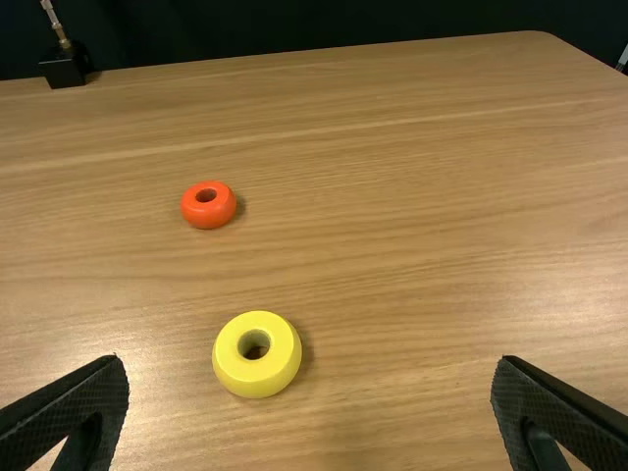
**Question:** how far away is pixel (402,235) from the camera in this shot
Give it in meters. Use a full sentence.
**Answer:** Pixel (402,235) lies at roughly 0.289 m from the camera.

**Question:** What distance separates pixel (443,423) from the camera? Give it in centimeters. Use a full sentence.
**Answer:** The distance between the lens and pixel (443,423) is 19.3 cm.

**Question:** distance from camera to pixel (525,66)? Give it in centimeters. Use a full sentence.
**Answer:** The camera sees pixel (525,66) at a depth of 49.9 cm.

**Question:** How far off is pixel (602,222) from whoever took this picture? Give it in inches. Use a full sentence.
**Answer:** In camera coordinates, pixel (602,222) has a depth of 11.4 in.

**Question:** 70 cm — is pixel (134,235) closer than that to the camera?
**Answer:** Yes.

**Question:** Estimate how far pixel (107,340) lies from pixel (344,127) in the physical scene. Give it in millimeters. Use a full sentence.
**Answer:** Pixel (107,340) lies at a distance from pixel (344,127) of about 299 mm.

